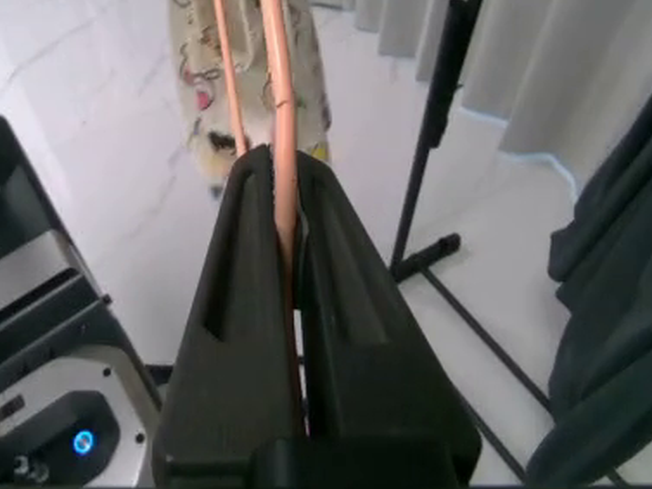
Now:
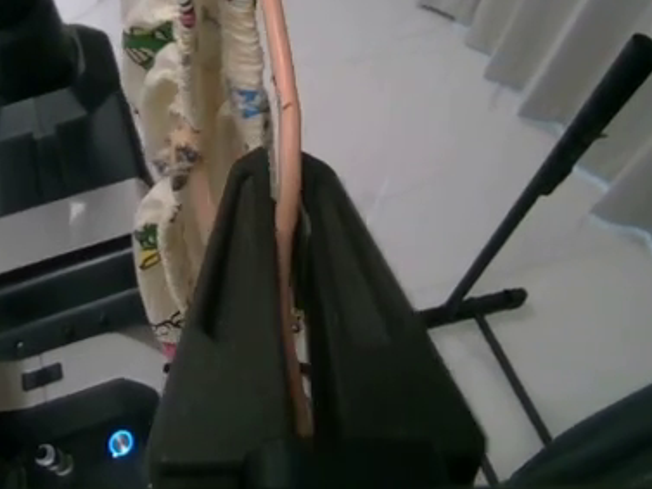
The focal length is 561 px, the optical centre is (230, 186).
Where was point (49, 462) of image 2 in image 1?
[25, 470]
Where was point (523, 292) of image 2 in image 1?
[456, 237]
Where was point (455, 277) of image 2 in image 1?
[391, 240]
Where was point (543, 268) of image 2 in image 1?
[470, 211]
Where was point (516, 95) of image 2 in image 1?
[410, 64]
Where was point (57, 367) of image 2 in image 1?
[19, 397]
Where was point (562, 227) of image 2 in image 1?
[478, 169]
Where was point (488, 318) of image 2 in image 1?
[432, 269]
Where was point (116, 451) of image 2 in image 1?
[81, 449]
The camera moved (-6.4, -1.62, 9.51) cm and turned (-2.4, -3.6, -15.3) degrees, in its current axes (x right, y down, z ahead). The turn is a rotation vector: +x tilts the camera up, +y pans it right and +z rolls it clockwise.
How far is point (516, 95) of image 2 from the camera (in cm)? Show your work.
Match in image 1: (410, 64)
Lens distortion: small
With the camera's turn undone = (410, 64) rotated by (2.4, 3.6, 15.3) degrees = (481, 95)
Shift in x = 481 - 516 = -35 px
Pixels from centre = 481 - 230 = 251 px
Depth = (focal length * move right - pixels from centre * move ahead) / shift = (561 * (-6.4) - 251 * 9.51) / (-35) = (-3590.4 - 2387.01) / (-35) = -5977.41 / (-35) = 170.8 cm
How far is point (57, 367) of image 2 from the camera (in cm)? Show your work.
Match in image 1: (19, 397)
Lens distortion: small
With the camera's turn undone = (19, 397) rotated by (2.4, 3.6, 15.3) degrees = (17, 310)
Shift in y = 310 - 367 = -57 px
Pixels from centre = 310 - 186 = 124 px
Depth = (focal length * move down - pixels from centre * move ahead) / shift = (561 * (-1.62) - 124 * 9.51) / (-57) = (-908.82 - 1179.24) / (-57) = -2088.06 / (-57) = 36.6 cm
